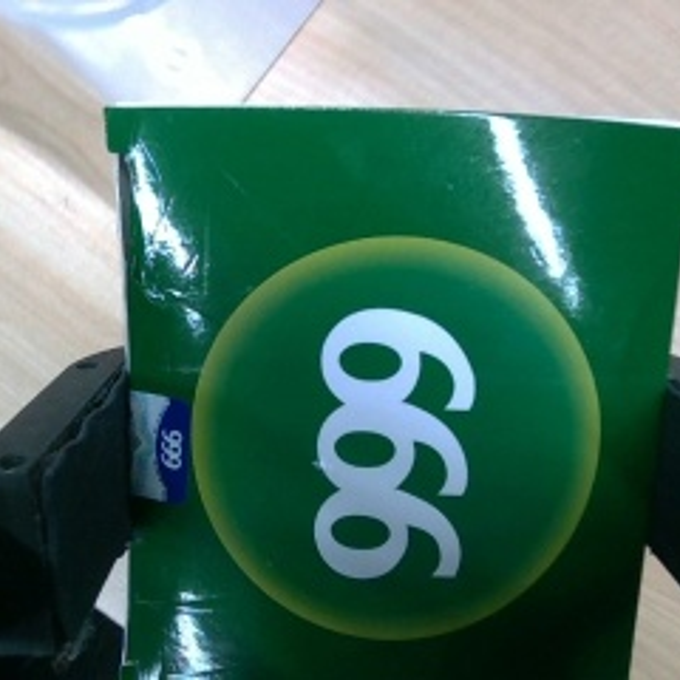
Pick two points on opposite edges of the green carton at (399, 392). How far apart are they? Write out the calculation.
Real size ~ 6.9 cm
Edges: (137, 392), (661, 392)
Size in pixels = 661 - 137 = 524 px
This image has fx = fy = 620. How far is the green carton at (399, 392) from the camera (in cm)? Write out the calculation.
Distance from the camera = focal length * real size / size in pixels = 620 * 6.9 / 524 = 8.2 cm
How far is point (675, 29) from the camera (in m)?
0.216
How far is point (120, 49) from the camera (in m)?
0.217
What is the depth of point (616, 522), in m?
0.083
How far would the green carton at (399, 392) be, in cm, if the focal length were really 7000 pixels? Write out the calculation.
Distance from the camera = focal length * real size / size in pixels = 7000 * 6.9 / 524 = 92.2 cm
